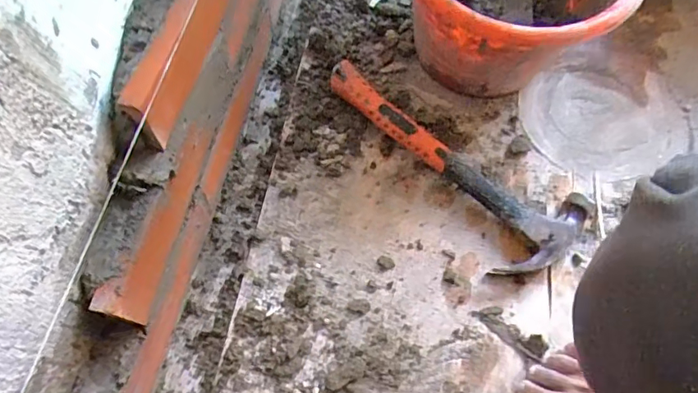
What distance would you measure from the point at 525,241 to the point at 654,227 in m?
0.295

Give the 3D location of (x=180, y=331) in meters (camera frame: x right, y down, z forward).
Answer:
(-0.163, 0.131, 0.481)

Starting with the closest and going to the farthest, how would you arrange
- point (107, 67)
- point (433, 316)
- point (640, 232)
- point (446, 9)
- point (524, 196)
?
1. point (640, 232)
2. point (107, 67)
3. point (446, 9)
4. point (433, 316)
5. point (524, 196)

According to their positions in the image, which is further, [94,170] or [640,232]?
[94,170]

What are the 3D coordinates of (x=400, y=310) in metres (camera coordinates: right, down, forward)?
(0.050, 0.111, 0.488)

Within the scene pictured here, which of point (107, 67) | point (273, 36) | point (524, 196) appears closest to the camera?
point (107, 67)

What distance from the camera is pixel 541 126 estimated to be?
569mm

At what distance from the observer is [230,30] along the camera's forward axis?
458 mm

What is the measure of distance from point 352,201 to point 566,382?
26.4 cm

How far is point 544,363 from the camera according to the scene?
46.6cm

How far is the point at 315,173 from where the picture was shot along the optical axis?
1.764 feet

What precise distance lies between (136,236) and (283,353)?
0.179 m

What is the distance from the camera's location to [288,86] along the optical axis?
1.903ft

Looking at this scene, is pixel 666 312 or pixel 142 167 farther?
pixel 142 167

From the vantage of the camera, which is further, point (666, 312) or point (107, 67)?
point (107, 67)

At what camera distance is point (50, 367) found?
13.29 inches

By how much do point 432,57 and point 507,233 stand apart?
20.2cm

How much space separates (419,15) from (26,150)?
379mm

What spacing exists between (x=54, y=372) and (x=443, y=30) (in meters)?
0.424

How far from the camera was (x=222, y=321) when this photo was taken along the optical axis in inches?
19.04

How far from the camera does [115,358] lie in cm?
39.1

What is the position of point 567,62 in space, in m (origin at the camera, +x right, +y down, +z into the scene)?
(0.266, -0.162, 0.605)

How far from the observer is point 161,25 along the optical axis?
1.187ft
